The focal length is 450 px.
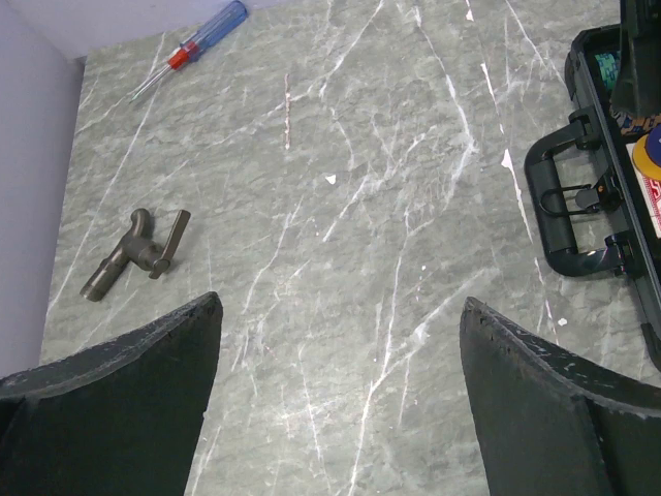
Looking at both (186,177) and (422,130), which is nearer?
(422,130)

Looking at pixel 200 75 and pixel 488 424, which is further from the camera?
pixel 200 75

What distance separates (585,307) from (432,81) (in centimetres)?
28.1

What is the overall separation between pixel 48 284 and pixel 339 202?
352 millimetres

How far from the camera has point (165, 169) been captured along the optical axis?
525 millimetres

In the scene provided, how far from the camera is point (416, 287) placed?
0.408 m

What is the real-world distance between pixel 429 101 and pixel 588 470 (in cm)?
45.8

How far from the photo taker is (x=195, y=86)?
1.838ft

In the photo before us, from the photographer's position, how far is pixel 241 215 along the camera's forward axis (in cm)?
48.0

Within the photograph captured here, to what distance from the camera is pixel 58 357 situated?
0.472 m

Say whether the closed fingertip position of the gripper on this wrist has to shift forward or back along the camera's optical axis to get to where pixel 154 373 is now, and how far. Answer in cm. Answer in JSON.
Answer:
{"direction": "back", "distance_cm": 4.9}

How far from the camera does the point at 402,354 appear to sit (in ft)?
1.280

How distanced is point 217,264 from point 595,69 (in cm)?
40.9

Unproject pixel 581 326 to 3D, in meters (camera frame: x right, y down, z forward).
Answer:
(0.213, 0.066, 0.362)

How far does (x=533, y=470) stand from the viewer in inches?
3.26

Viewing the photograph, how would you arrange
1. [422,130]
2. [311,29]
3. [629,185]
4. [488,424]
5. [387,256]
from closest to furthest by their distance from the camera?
[488,424] → [629,185] → [387,256] → [422,130] → [311,29]

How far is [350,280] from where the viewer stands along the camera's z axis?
0.426 metres

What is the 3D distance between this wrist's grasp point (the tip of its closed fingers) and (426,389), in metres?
0.260

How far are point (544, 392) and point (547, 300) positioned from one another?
0.335 m

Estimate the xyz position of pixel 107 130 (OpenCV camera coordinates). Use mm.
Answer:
(-274, -145, 568)

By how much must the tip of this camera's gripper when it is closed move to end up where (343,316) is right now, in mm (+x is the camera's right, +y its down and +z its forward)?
(9, 45, 266)

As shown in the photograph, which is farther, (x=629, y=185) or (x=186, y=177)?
(x=186, y=177)

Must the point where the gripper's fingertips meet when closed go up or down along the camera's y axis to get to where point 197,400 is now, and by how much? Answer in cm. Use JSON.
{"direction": "down", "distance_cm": 2.4}

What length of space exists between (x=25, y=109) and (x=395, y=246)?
47.4cm

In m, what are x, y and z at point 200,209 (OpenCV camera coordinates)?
(-0.140, -0.042, 0.495)

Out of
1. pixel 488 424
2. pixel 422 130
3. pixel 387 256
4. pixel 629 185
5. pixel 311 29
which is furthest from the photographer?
pixel 311 29

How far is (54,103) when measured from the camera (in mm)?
600
